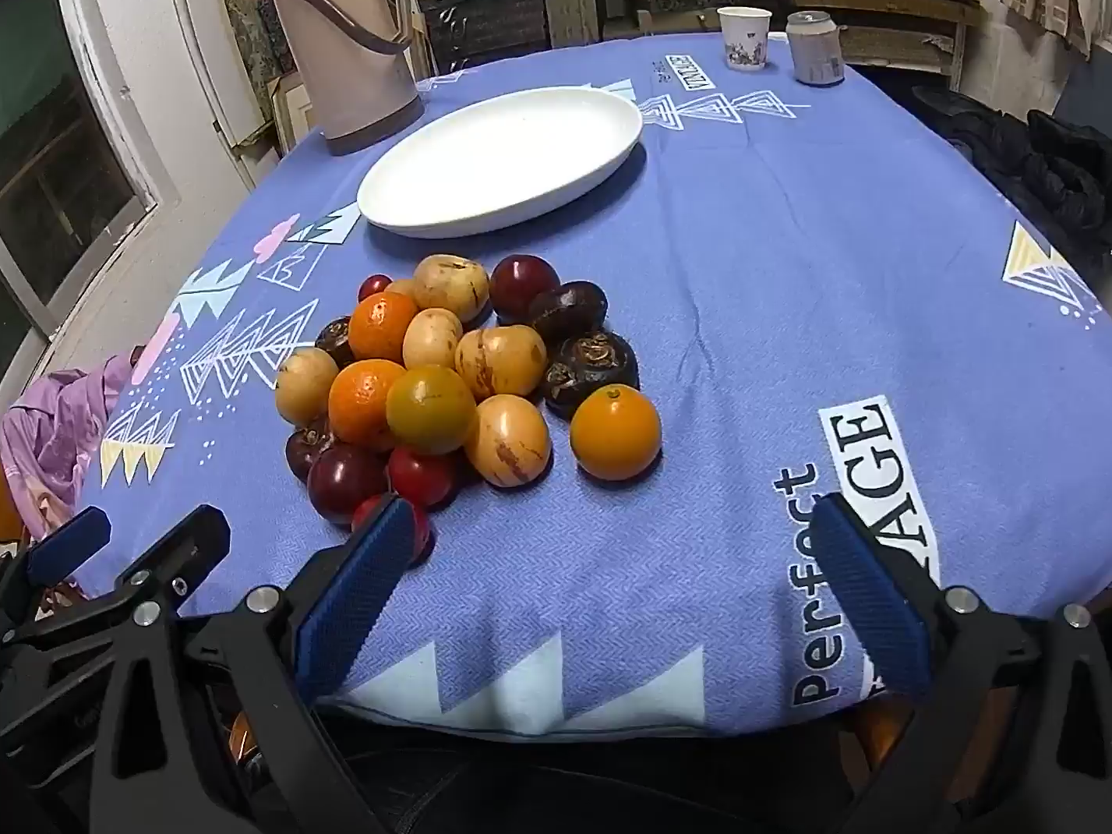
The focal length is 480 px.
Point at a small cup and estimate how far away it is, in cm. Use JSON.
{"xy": [745, 26], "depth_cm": 48.3}
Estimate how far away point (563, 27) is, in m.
1.265
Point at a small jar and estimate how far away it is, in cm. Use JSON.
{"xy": [810, 29], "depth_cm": 42.5}
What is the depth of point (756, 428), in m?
0.207
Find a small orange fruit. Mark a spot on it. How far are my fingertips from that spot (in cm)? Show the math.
Where the fingertips would meet: at (613, 497), depth ≈ 12.9 cm
Small orange fruit: at (616, 427), depth ≈ 18.6 cm
Forward = object depth − fingertip depth = 18.6 − 12.9 = 5.7 cm
Right of the fingertips ≈ 0.1 cm
Down from the fingertips ≈ -1.2 cm
Distance = √(forward² + right² + down²) = √(5.7² + 0.1² + (-1.2)²) = 5.8 cm
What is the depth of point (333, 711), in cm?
15.3
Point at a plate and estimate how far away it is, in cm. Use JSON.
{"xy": [499, 163], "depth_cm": 40.9}
